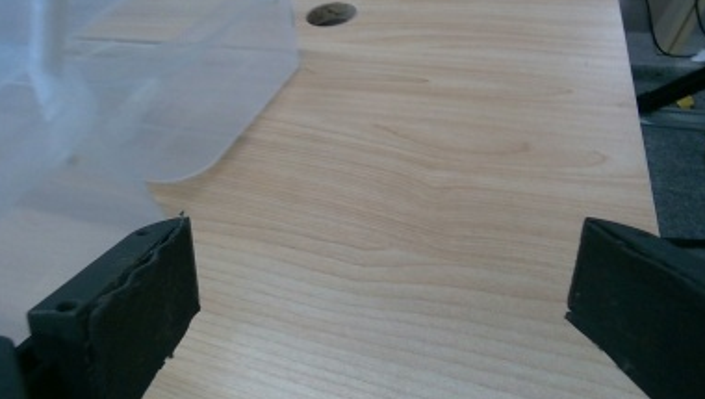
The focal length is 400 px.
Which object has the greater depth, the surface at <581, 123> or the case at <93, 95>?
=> The farther one is the surface at <581, 123>.
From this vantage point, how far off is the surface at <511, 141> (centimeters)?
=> 25.4 centimeters, roughly.
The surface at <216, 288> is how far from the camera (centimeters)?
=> I'd estimate 20.7 centimeters.
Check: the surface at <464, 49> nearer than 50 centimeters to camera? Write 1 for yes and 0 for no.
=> 1
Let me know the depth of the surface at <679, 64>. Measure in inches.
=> The camera is 50.6 inches from the surface at <679, 64>.
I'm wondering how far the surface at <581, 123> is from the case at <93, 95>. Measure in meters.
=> approx 0.270 meters
